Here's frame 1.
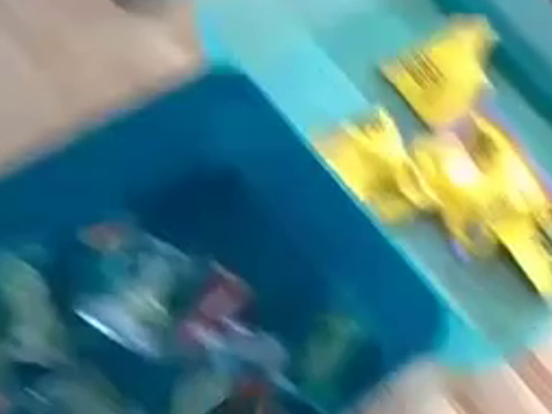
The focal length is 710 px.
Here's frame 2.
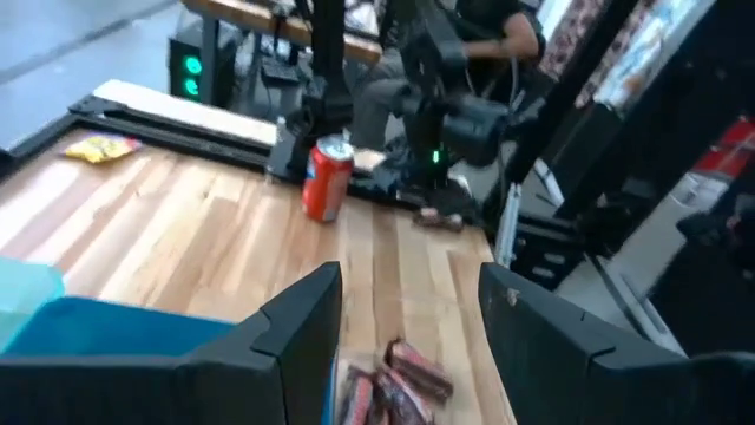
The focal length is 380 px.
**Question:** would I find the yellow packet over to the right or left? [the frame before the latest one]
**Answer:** right

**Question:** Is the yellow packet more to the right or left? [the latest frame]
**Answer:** left

